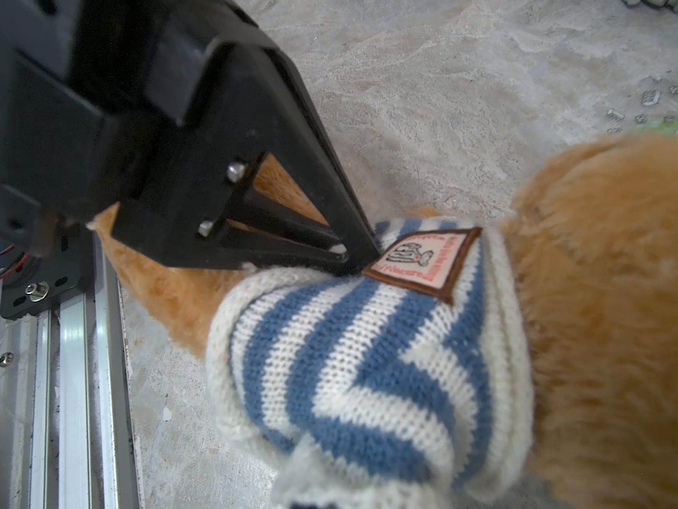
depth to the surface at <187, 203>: 8.6 cm
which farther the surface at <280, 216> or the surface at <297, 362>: the surface at <280, 216>
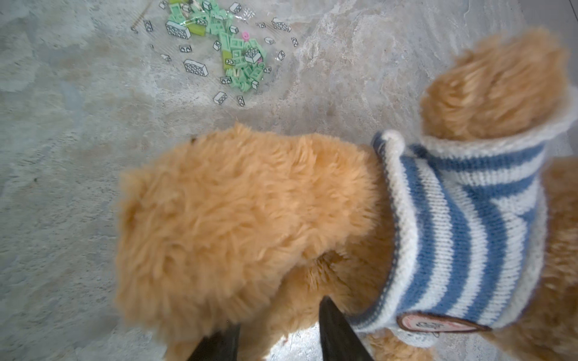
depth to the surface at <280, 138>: 8.7 cm
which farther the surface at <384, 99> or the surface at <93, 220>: the surface at <384, 99>
